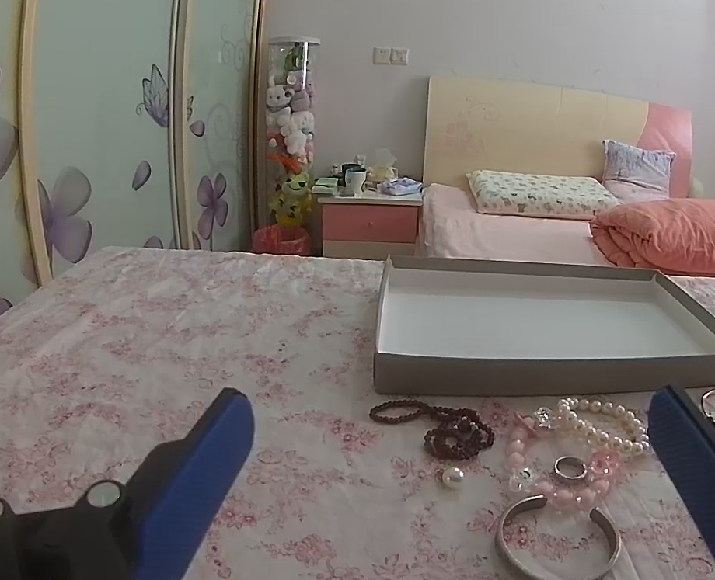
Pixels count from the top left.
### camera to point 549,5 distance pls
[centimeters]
194 centimeters

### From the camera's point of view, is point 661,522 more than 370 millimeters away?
nope

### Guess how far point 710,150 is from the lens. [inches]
83 inches

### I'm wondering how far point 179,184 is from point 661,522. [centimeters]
167 centimeters

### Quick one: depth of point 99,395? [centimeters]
33 centimeters

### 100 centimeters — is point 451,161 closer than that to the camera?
nope

